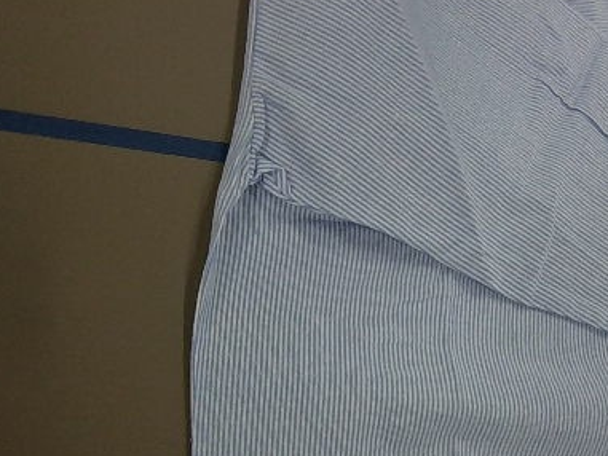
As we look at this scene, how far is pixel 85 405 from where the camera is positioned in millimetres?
321

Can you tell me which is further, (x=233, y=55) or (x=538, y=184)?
(x=538, y=184)

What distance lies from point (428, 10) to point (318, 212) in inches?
5.39

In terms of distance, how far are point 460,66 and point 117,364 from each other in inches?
9.52

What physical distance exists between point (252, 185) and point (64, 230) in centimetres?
9.0

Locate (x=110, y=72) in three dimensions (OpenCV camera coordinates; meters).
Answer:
(-0.090, -0.072, 0.362)

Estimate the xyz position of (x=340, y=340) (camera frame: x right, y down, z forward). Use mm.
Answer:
(18, 55, 358)

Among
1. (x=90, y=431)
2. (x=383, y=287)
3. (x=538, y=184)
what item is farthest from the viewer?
(x=538, y=184)

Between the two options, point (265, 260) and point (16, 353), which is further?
point (265, 260)

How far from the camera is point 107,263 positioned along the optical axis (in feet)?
1.112

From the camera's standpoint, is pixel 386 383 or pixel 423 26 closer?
pixel 386 383

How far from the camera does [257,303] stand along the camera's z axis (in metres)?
0.353

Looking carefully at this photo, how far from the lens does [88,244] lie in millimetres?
339

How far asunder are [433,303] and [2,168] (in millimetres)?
212

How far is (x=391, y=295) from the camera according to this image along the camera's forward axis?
1.220 feet

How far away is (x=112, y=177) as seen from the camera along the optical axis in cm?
34.9

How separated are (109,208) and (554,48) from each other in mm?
270

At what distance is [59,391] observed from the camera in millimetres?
320

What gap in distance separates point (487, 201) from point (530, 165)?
36 mm

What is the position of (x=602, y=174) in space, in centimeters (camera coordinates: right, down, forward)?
(17.2, -3.1, 42.4)

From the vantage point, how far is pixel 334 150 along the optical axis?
0.382 m

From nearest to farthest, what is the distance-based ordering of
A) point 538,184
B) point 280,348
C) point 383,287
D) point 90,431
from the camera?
point 90,431, point 280,348, point 383,287, point 538,184

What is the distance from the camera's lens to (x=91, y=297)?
33.3 cm
